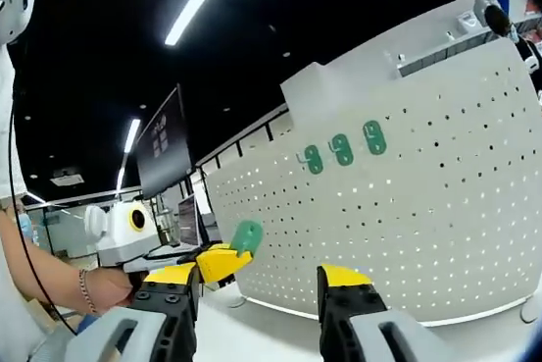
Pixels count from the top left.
In relation to the green hook, is the pegboard seen at (419, 213) right or left in the image? right
In the image, going from the dark monitor to the green hook, is the direction up or down? down
Considering only the image's vertical axis, to reach the pegboard seen at (419, 213), which way does the dark monitor need to move? down
Would a person carrying the pegboard seen at (419, 213) over to the dark monitor have to move it toward the right or the left side of the photo? left
